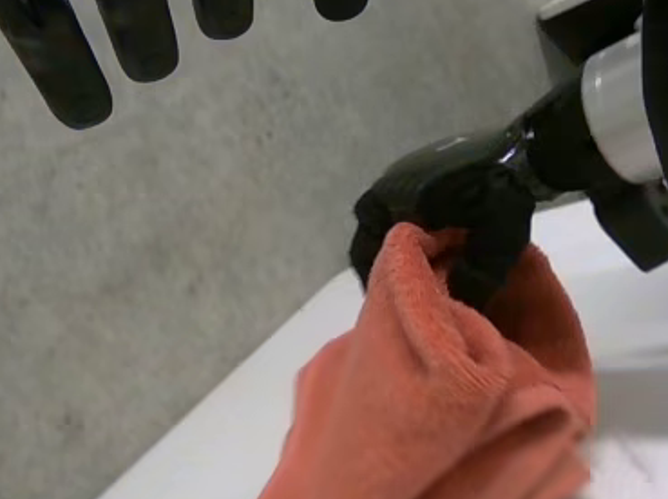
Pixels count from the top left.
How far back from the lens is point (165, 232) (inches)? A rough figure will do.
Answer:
The depth is 31 in.
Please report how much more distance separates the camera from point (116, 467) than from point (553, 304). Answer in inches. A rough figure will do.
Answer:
Point (116, 467) is 12 in farther back.
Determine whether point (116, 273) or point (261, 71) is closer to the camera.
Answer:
I'd say point (116, 273).
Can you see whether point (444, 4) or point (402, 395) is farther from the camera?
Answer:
Point (444, 4), it's more distant.
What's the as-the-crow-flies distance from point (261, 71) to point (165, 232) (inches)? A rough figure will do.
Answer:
The distance is about 11 in.
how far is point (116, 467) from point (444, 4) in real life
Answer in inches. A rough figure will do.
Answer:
About 41 in, straight-line.
